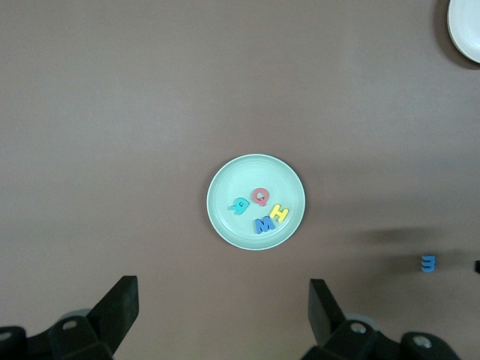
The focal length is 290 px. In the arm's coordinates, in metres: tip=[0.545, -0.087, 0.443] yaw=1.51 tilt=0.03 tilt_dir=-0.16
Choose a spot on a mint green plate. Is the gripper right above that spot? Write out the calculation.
Mint green plate: at (248, 173)
Spot straight below the gripper: (238, 188)
Offset right in the picture ≈ 0.021 m
Offset up in the picture ≈ 0.030 m
Picture right, in the arm's axes = (cos(yaw), sin(yaw)) = (cos(1.51), sin(1.51)) = (0.061, 0.998)
Picture up, in the arm's axes = (-sin(yaw), cos(yaw)) = (-0.998, 0.061)
Move = offset right · picture right + offset up · picture up = 0.021 · (0.061, 0.998) + 0.030 · (-0.998, 0.061) = (-0.029, 0.023) m
New position = tip + move = (0.545, -0.087) + (-0.029, 0.023) = (0.516, -0.064) m
Distance to move = √((-0.029)² + 0.023²) = 0.037 m
Lined up (within 0.02 m)? 0.037 ≥ 0.02, so no
